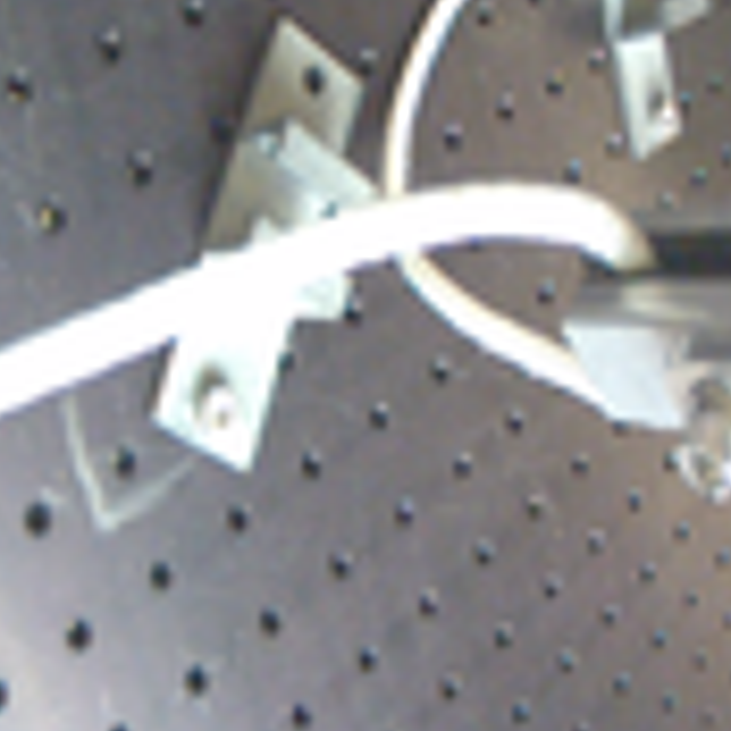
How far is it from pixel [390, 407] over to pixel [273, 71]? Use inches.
3.3

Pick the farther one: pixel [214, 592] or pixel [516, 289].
pixel [516, 289]

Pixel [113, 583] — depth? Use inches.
8.6

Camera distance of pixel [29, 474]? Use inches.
8.1

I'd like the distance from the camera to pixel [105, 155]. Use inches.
8.4

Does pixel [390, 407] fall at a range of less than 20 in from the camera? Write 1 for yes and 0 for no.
1

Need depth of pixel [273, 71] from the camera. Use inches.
9.3

